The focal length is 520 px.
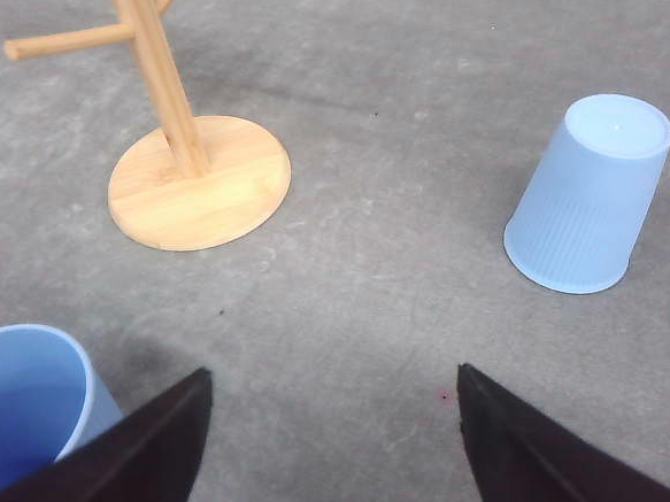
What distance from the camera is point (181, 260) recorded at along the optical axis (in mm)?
392

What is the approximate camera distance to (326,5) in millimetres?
615

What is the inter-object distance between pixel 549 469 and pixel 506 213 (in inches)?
13.48

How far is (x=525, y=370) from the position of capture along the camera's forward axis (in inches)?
12.66

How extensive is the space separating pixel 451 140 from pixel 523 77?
117mm

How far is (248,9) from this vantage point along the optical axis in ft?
2.031

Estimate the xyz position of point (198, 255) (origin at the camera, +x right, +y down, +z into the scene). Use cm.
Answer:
(-10.4, 0.4, 39.3)

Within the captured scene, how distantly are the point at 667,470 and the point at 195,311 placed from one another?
0.980 ft

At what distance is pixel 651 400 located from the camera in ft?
1.002

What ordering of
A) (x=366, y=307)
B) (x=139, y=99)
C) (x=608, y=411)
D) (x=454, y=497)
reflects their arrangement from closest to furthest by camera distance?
1. (x=454, y=497)
2. (x=608, y=411)
3. (x=366, y=307)
4. (x=139, y=99)

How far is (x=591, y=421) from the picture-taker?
300 mm

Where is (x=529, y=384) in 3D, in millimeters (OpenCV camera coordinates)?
(118, 81, 316)

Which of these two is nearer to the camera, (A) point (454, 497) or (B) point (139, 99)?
(A) point (454, 497)

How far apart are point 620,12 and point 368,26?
0.270 m

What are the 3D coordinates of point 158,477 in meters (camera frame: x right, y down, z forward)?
(-0.032, 0.040, 0.093)

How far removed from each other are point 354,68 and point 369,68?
0.015m

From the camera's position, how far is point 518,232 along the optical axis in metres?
0.364

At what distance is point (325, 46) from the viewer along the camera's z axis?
56.1 cm

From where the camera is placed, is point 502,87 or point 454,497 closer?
point 454,497

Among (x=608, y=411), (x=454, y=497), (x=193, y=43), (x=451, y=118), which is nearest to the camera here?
(x=454, y=497)

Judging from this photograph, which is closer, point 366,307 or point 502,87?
point 366,307

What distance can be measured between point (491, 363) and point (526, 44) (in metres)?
0.368

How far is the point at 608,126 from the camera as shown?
29.4 centimetres
